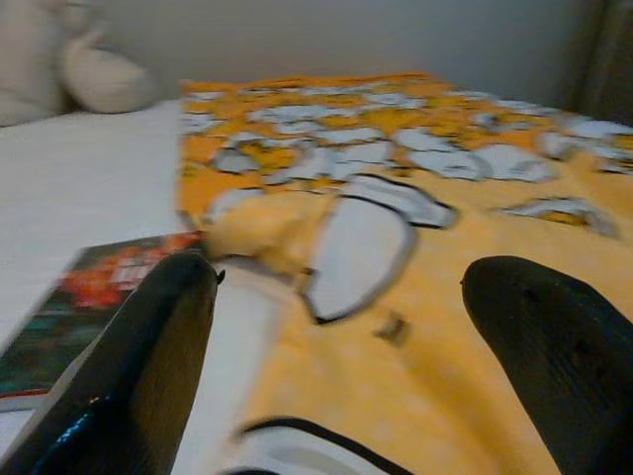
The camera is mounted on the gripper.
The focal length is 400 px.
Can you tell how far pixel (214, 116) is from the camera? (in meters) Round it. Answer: 0.92 m.
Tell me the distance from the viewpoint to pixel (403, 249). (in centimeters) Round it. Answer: 30 cm or so.
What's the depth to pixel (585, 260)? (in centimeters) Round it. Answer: The camera is 29 cm from pixel (585, 260).
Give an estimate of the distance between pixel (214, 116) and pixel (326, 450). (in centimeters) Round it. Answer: Somewhere around 84 cm.
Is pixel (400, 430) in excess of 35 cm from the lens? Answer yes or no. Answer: No.
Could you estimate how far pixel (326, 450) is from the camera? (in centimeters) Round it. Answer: The depth is 22 cm.
